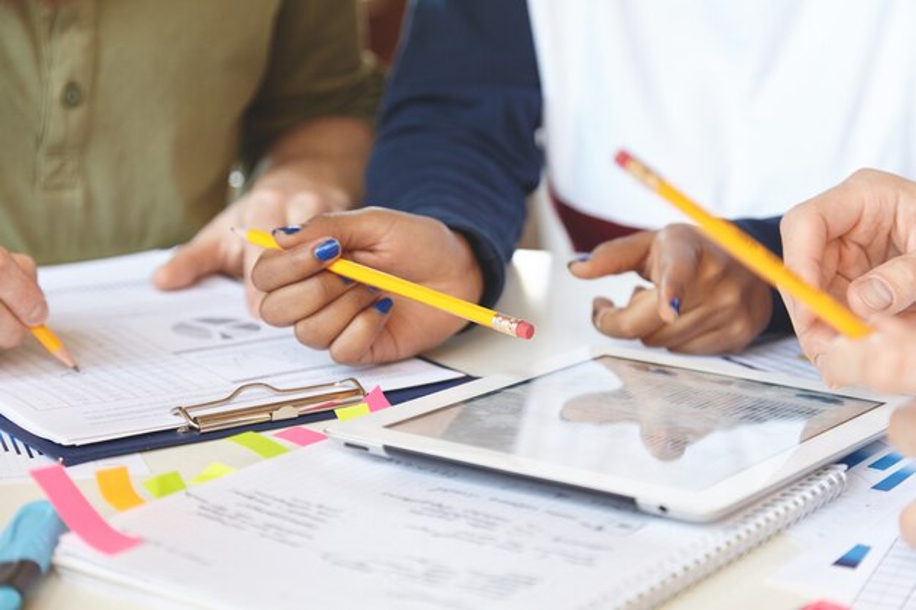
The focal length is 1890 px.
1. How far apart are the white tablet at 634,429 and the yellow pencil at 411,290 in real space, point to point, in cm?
about 17.4cm
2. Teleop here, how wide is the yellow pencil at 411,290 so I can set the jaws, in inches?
about 0.3in
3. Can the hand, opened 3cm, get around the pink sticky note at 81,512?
yes
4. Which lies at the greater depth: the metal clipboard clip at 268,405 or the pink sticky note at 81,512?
the metal clipboard clip
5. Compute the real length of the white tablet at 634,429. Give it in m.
about 0.251m
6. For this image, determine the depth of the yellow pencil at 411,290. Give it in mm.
about 979mm
